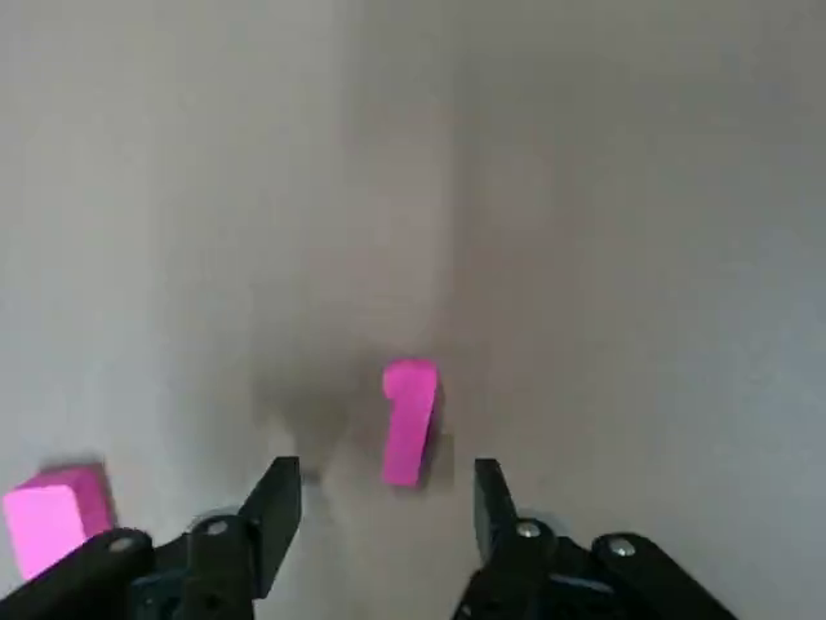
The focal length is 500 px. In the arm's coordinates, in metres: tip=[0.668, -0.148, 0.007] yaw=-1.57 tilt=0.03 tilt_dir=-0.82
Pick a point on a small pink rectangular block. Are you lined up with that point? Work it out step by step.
Small pink rectangular block: pixel (56, 510)
Spot straight below the gripper: (388, 479)
Offset right in the picture ≈ -0.105 m
Offset up in the picture ≈ -0.009 m
Picture right, in the arm's axes = (cos(yaw), sin(yaw)) = (cos(-1.57), sin(-1.57)) = (0.001, -1.000)
Picture up, in the arm's axes = (-sin(yaw), cos(yaw)) = (1.000, 0.001)
Move = offset right * picture right + offset up * picture up = -0.105 * (0.001, -1.000) + (-0.009) * (1.000, 0.001) = (-0.009, 0.105) m
New position = tip + move = (0.668, -0.148) + (-0.009, 0.105) = (0.659, -0.043) m
Distance to move = sqrt((-0.009)^2 + 0.105^2) = 0.105 m
Lined up (within 0.02 m)? 0.105 >= 0.02, so no
